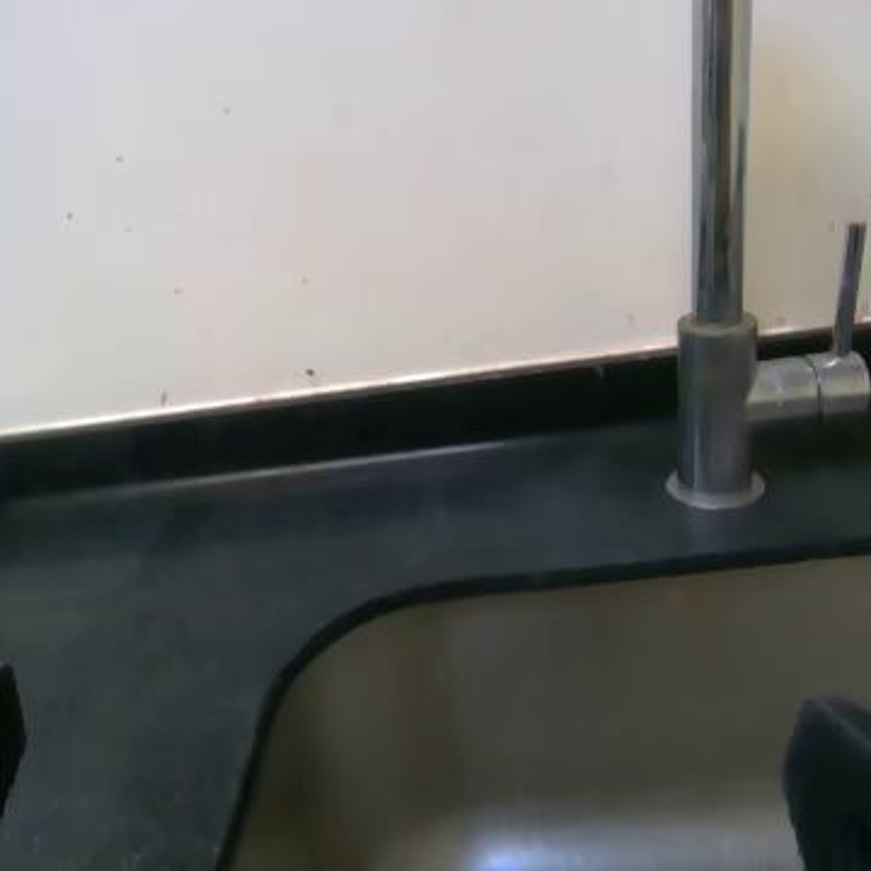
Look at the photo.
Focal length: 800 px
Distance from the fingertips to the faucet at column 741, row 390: 32.3 cm.
